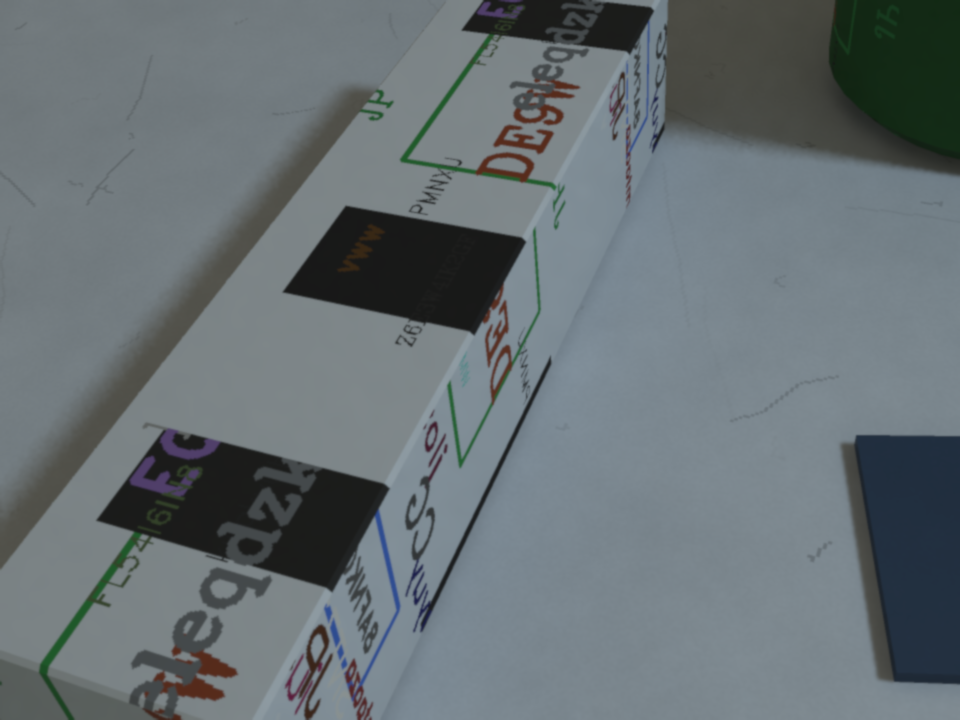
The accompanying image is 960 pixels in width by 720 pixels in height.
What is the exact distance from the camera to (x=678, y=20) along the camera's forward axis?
0.34 metres

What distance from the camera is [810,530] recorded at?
0.21 meters

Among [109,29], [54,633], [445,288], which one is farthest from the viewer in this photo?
[109,29]

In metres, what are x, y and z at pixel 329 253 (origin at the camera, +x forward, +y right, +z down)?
(0.214, -0.026, -0.019)

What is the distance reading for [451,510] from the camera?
8.03 inches

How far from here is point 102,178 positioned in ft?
1.00

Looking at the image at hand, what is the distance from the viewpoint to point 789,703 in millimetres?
189

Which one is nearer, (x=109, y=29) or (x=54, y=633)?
(x=54, y=633)

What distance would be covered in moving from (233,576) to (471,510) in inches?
2.29

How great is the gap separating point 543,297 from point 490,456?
33mm

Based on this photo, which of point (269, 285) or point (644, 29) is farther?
point (644, 29)

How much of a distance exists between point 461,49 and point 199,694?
0.506ft

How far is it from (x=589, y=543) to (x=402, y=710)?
4.4 cm

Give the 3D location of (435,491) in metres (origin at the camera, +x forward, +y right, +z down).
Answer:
(0.195, -0.007, 0.021)

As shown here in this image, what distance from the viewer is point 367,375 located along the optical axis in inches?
7.54

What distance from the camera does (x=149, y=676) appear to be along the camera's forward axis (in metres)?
0.16

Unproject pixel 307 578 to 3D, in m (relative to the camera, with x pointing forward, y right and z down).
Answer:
(0.165, -0.023, 0.029)

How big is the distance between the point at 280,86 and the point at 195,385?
158mm

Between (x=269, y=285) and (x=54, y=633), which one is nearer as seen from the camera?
(x=54, y=633)

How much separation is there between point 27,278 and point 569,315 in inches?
4.94

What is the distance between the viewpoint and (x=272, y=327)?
201 millimetres

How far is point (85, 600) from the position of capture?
6.50 inches

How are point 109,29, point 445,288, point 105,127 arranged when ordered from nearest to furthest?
point 445,288 < point 105,127 < point 109,29
